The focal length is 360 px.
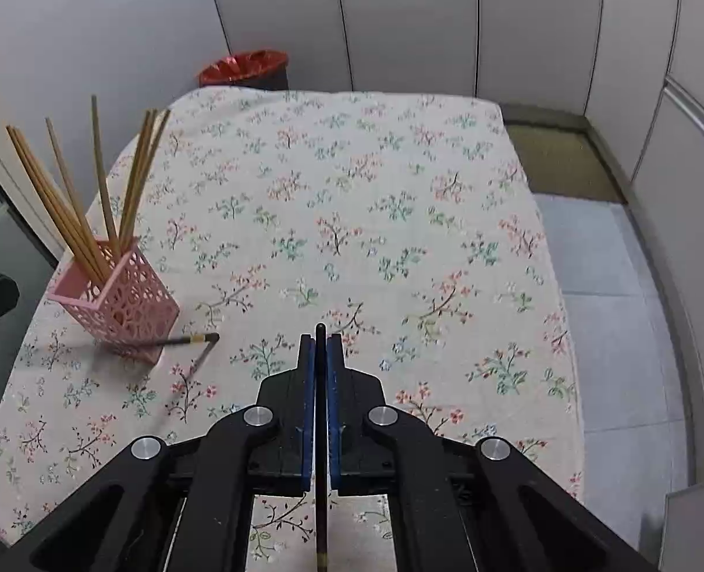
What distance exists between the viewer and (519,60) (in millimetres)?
834

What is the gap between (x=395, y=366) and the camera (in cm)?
28.1

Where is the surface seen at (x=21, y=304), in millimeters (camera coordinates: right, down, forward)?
(-456, 38, 341)

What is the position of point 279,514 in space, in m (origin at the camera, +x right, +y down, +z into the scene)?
(-0.048, 0.165, 0.216)

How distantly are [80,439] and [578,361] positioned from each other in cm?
75.3

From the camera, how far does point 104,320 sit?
0.24 metres

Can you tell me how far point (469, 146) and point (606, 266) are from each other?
511mm

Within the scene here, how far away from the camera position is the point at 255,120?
0.54 meters

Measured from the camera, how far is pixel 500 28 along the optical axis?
2.513ft

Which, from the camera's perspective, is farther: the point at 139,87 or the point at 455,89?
the point at 455,89

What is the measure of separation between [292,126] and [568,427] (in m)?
0.53

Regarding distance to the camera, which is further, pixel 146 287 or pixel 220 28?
pixel 220 28

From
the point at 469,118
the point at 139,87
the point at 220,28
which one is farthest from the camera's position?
the point at 220,28

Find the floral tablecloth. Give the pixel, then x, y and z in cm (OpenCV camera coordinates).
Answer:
[381,204], at (3.3, -9.0, 39.4)

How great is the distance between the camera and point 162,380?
286 millimetres

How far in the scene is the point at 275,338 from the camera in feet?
1.01

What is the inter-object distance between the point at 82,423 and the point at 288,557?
0.756 ft

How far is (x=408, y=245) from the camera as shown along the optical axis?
0.36m
